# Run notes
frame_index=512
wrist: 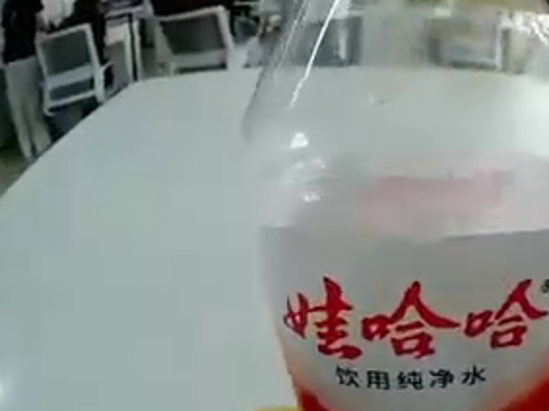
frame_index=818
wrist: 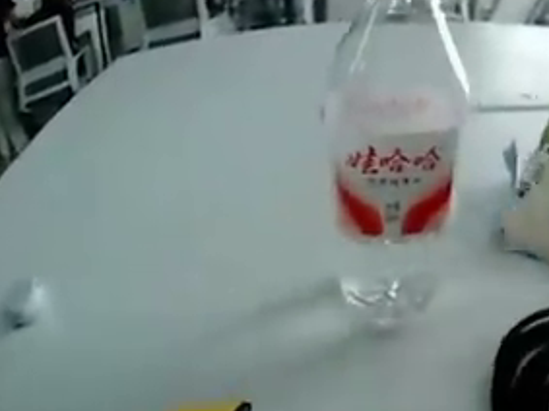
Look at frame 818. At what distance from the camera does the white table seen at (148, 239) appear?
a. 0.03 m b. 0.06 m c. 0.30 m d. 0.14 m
c. 0.30 m
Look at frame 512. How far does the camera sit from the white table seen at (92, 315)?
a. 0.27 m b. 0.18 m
a. 0.27 m
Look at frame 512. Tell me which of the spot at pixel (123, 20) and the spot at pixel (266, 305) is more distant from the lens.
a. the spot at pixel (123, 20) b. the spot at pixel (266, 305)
a. the spot at pixel (123, 20)
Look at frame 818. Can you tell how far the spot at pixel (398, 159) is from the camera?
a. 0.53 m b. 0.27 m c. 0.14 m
c. 0.14 m
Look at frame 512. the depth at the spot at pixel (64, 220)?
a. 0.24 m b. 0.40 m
b. 0.40 m
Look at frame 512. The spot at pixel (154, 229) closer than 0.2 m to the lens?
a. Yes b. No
b. No
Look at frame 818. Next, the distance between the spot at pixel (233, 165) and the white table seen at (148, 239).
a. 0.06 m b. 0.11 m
b. 0.11 m
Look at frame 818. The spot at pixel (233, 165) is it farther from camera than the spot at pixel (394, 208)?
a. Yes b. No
a. Yes
